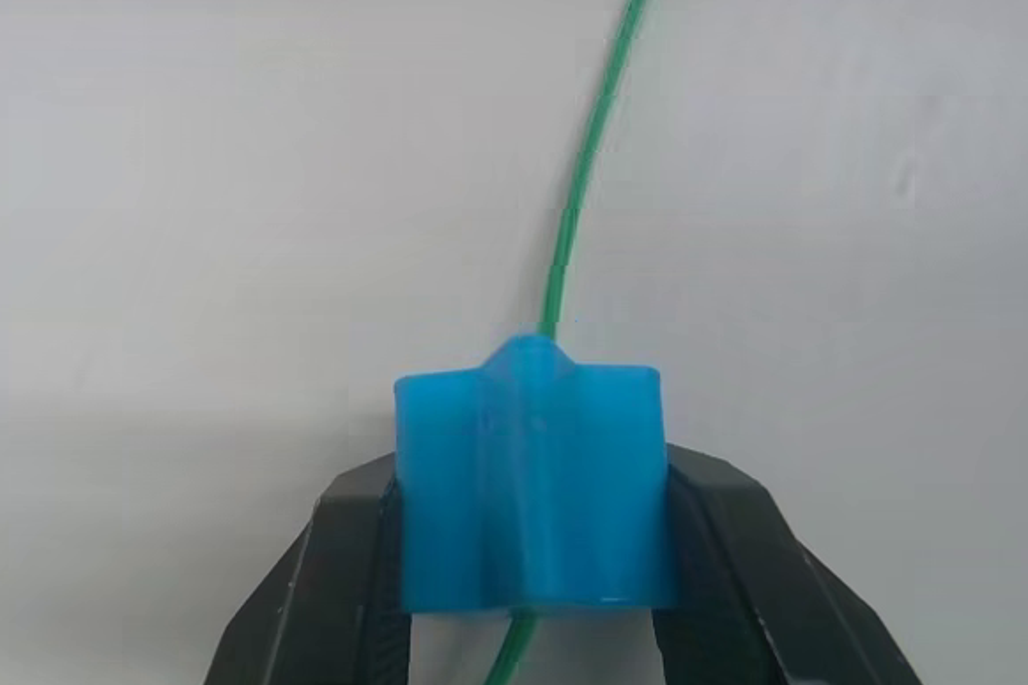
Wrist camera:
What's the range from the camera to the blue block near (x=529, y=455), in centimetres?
Looks like 7.7 centimetres.

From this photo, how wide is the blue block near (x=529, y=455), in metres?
Just about 0.032 metres.

